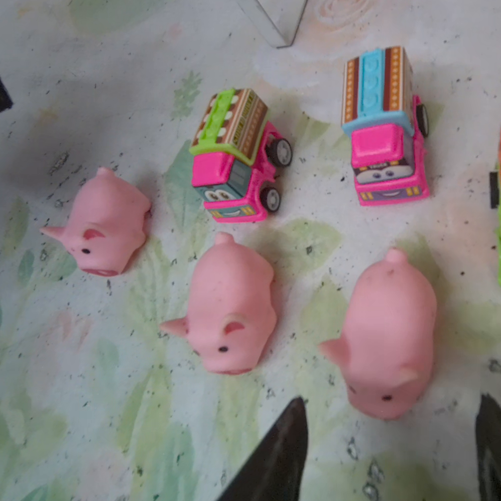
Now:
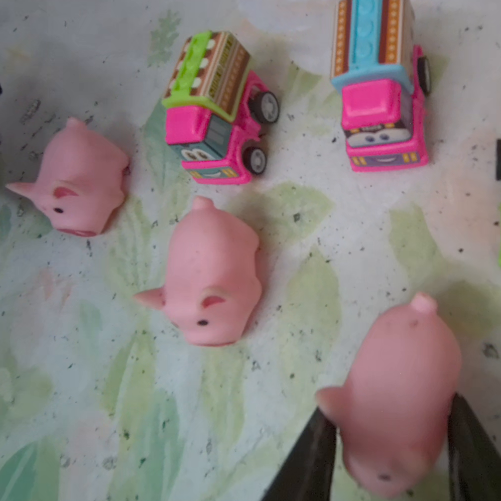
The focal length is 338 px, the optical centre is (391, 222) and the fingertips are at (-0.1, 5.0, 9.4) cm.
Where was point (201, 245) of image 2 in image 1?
[223, 275]
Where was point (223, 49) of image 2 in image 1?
[245, 103]
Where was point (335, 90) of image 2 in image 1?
[343, 135]
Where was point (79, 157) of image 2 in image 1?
[108, 201]
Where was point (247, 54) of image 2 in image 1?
[265, 107]
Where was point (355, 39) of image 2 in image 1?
[362, 91]
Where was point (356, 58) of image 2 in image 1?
[364, 107]
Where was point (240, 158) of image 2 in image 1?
[257, 197]
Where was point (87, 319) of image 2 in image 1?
[104, 356]
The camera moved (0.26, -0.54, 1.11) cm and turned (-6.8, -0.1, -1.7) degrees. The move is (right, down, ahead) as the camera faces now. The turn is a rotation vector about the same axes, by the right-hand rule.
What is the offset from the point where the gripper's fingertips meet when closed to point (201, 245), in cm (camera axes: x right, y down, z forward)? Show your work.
Same point in image 1: (223, 275)
Lens distortion: small
With the camera's turn undone = (223, 275) rotated by (6.8, 0.1, 1.7) degrees = (225, 230)
Parallax in x = 225 - 201 = 24 px
Pixels from centre = 225 - 391 = -166 px
Depth = (focal length × move right - pixels from centre × move ahead) / parallax = (338 × 0.26 - (-166) × 1.11) / 24 = (87.88 - (-184.26)) / 24 = 272.14 / 24 = 11.3 cm
Right of the camera = (x - centre x) × depth / focal length = (201 - 391) × 11.3 / 338 = -6.4 cm
Down from the camera = (y - centre y) × depth / focal length = (245 - 222) × 11.3 / 338 = 0.8 cm
Offset = (right, down, depth) - fingertips = (-6.4, 0.8, 11.3) - (-0.1, 5.0, 9.4) = (-6.3, -4.2, 1.9) cm
Would the fingertips close on that exact spot? no
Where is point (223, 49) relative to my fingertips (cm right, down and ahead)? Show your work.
Same point in image 1: (245, 103)
Lens distortion: small
With the camera's turn undone = (245, 103) rotated by (6.8, 0.1, 1.7) degrees = (243, 51)
Parallax in x = 243 - 223 = 20 px
Pixels from centre = 243 - 391 = -148 px
Depth = (focal length × move right - pixels from centre × move ahead) / parallax = (338 × 0.26 - (-148) × 1.11) / 20 = (87.88 - (-164.28)) / 20 = 252.16 / 20 = 12.6 cm
Right of the camera ≈ -6.3 cm
Down from the camera ≈ -6.1 cm
Offset = (right, down, depth) - fingertips = (-6.3, -6.1, 12.6) - (-0.1, 5.0, 9.4) = (-6.2, -11.1, 3.2) cm
Would the fingertips close on that exact spot? no
